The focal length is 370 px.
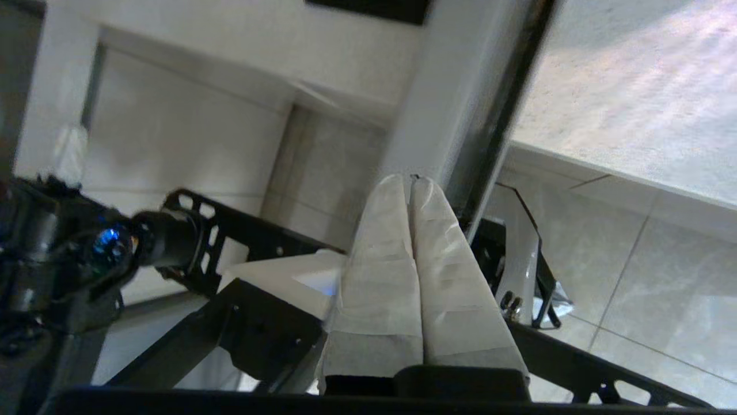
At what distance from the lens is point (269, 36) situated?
0.53 m

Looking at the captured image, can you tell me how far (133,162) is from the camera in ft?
3.07

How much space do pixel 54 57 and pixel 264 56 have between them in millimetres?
505

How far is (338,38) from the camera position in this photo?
1.592 ft

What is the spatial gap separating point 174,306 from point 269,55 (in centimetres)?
101.2

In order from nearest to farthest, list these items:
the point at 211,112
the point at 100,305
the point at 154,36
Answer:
the point at 100,305, the point at 154,36, the point at 211,112

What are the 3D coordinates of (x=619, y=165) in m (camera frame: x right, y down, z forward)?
(0.254, -0.045, 0.373)

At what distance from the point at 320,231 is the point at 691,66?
4.056ft

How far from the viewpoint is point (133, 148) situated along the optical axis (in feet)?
3.03

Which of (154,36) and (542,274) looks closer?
(154,36)

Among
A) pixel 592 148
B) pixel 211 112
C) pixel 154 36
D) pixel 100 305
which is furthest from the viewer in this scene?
pixel 211 112

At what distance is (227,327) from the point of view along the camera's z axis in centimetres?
27.6

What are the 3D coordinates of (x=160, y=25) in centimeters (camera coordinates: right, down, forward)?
(-34.7, -30.6, 61.2)

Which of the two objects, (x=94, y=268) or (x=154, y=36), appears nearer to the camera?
(x=94, y=268)

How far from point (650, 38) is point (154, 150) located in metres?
1.04

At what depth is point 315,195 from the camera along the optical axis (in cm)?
146.4

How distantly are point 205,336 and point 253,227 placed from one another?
31.6 cm

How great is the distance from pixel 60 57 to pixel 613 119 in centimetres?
94.1

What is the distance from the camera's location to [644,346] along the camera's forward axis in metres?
1.06

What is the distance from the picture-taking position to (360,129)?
1.37 meters

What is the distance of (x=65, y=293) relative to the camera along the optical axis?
0.43m

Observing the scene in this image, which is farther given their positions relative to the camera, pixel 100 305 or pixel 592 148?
pixel 100 305

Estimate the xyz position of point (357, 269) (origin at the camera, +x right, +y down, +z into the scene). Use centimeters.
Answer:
(-0.3, 1.5, 9.0)
